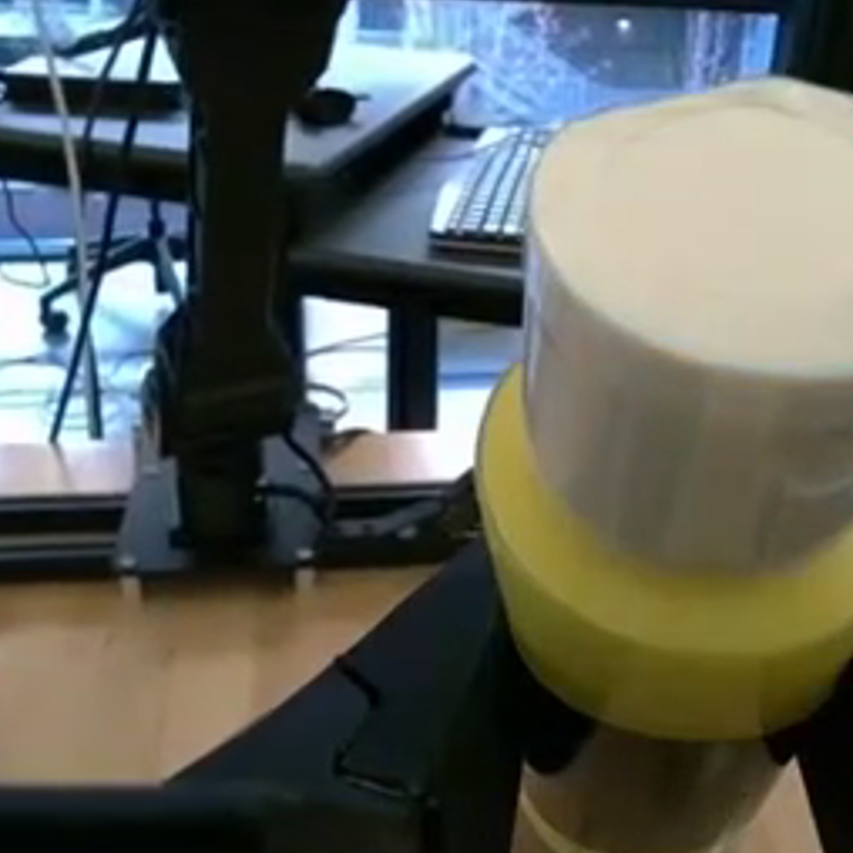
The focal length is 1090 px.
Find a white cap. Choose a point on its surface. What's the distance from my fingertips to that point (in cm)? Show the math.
Where the fingertips would meet: at (651, 577), depth ≈ 11.0 cm
White cap: at (753, 230), depth ≈ 6.1 cm
Ahead = object depth - fingertip depth = 6.1 - 11.0 = -4.9 cm
Right of the fingertips ≈ 0.1 cm
Down from the fingertips ≈ -2.8 cm
Straight-line distance = √(ahead² + right² + down²) = √((-4.9)² + 0.1² + (-2.8)²) = 5.6 cm
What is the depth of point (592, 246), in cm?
6.0
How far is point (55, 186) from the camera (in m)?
1.098
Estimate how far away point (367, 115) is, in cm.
121.9
